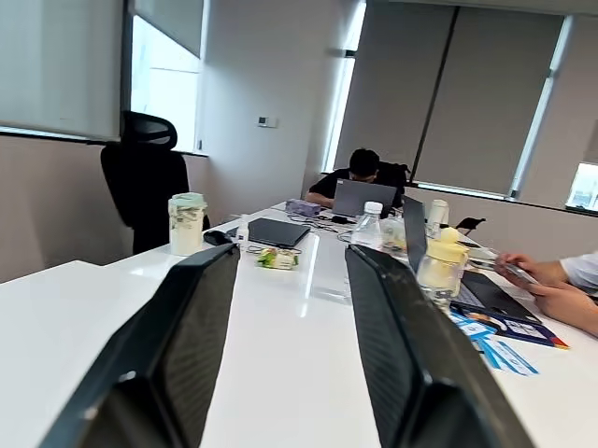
How do point (517, 380) and point (185, 221) compare, which is closer to the camera? point (517, 380)
Is point (279, 263) in excess of 30cm from the lens? Yep.
Out of point (577, 270) and point (440, 413), which one is the farther away? point (577, 270)
